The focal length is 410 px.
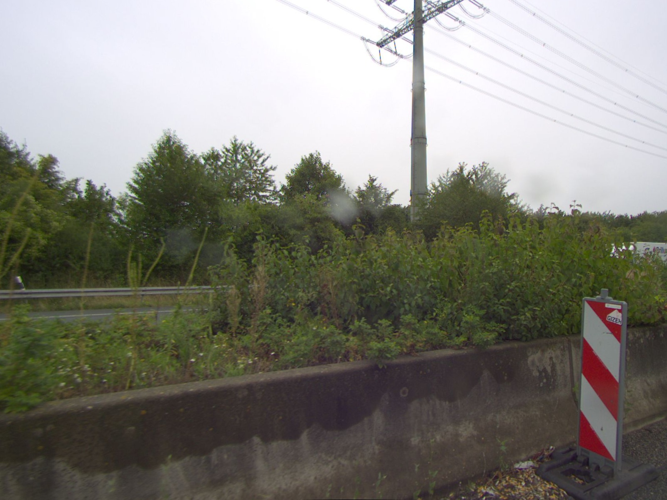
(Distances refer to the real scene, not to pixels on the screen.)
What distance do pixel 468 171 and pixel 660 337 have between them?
3067 cm

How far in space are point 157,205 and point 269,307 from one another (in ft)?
66.5

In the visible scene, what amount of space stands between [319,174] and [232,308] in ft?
105

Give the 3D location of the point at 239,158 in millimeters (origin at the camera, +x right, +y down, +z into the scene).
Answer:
(-7144, -6736, 32075)

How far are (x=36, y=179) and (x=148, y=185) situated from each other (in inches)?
288

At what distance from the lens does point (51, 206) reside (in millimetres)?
20666

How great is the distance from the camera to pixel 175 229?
22.4m

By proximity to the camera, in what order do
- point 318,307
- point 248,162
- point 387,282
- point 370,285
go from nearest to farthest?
point 387,282
point 370,285
point 318,307
point 248,162

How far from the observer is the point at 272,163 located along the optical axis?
33375 mm

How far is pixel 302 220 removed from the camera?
2481 cm

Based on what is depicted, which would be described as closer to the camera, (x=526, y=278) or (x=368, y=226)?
(x=526, y=278)

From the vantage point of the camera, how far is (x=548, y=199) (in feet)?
13.6

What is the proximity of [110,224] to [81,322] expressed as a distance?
11830mm

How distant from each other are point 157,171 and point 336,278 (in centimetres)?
2149

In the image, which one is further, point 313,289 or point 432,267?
point 313,289

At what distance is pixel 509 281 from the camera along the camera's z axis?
12.4ft

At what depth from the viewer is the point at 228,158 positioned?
1315 inches

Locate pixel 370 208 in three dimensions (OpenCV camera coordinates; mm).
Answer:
(3282, -3406, 35424)

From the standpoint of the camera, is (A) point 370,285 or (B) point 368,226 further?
(B) point 368,226

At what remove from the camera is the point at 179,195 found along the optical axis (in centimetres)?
2284

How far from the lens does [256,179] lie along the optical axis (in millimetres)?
33338

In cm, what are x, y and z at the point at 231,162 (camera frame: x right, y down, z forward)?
(-785, -656, 3251)

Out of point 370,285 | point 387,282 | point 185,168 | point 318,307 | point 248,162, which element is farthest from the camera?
point 248,162
